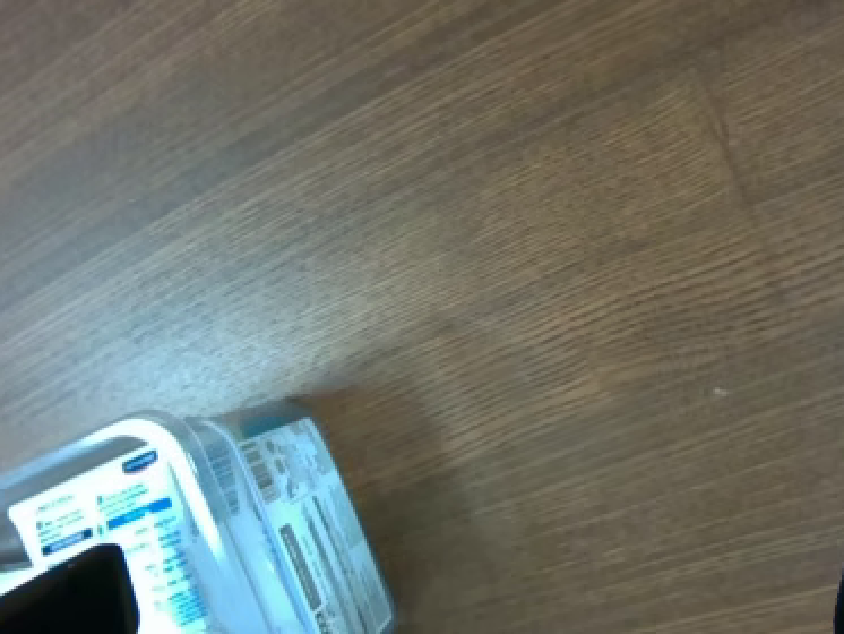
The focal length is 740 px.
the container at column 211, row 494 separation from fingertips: 172 mm.
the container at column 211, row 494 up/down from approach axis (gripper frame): Down: 80 mm.
